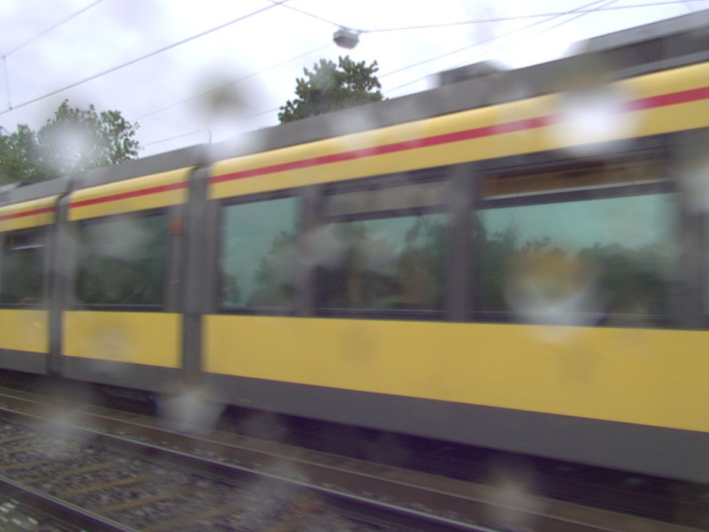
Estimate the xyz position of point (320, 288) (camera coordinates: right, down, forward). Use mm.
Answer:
(-326, 214, 6635)

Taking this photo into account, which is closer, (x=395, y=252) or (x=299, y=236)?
(x=395, y=252)

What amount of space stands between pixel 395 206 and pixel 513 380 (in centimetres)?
186

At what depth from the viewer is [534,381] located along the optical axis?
16.9 ft

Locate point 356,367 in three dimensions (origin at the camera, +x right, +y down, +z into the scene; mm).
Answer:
(25, 899, 6307)

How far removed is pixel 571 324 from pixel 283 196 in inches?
134

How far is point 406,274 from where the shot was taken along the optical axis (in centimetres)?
615

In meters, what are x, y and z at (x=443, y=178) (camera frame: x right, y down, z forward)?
(0.74, -0.71, 5.79)

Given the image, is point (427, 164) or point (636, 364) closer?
point (636, 364)

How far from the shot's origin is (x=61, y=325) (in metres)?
10.1

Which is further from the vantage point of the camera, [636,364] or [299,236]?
[299,236]

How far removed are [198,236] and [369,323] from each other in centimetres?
284

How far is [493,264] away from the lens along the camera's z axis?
18.2 feet

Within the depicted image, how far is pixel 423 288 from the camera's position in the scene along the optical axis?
19.1ft

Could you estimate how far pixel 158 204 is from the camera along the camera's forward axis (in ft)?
28.3

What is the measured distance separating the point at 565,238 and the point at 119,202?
642 cm

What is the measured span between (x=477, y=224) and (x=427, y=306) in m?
0.88

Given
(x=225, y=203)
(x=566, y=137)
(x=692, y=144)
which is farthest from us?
(x=225, y=203)

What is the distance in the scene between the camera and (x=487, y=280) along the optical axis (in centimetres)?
553

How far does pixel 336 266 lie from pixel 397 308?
2.58ft

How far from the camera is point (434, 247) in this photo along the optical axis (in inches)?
230

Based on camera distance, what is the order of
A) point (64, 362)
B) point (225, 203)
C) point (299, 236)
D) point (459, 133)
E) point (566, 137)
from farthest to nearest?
point (64, 362)
point (225, 203)
point (299, 236)
point (459, 133)
point (566, 137)

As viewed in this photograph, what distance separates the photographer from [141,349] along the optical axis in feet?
28.5
